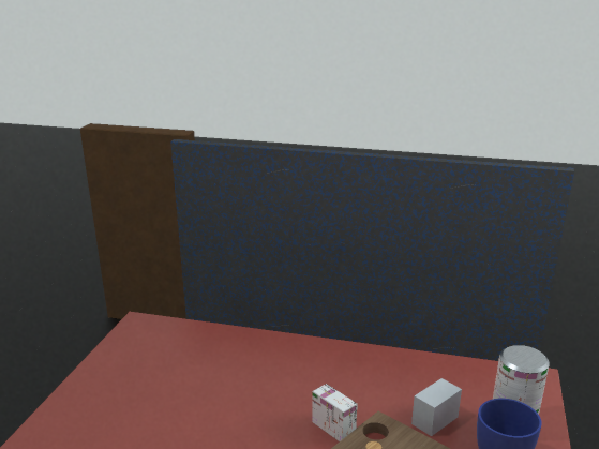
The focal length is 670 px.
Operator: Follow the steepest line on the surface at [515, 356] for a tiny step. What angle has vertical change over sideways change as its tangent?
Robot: about 0 deg
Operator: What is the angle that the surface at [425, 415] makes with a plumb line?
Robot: about 0 deg
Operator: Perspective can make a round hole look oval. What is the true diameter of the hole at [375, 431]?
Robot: about 1.5 in
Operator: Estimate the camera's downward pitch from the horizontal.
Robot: about 23 deg
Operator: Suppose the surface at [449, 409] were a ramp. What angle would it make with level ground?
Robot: about 90 deg
